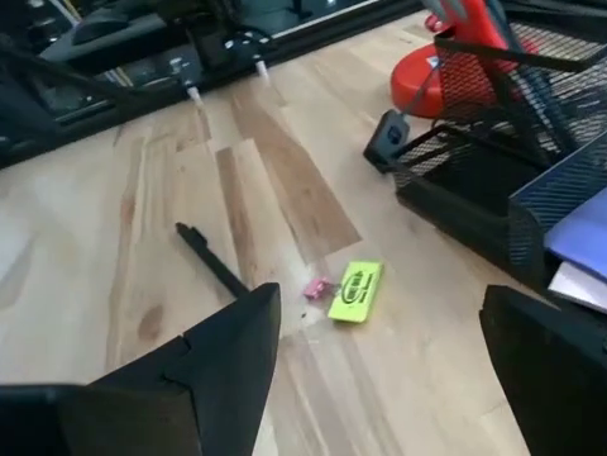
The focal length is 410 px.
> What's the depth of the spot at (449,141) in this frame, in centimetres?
28.9 centimetres
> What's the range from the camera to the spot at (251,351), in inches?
3.2 inches
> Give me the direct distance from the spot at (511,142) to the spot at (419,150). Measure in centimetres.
6.3 centimetres
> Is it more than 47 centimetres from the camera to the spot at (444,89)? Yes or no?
No
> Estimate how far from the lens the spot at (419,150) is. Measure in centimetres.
29.1 centimetres
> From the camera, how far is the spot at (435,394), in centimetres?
18.7 centimetres
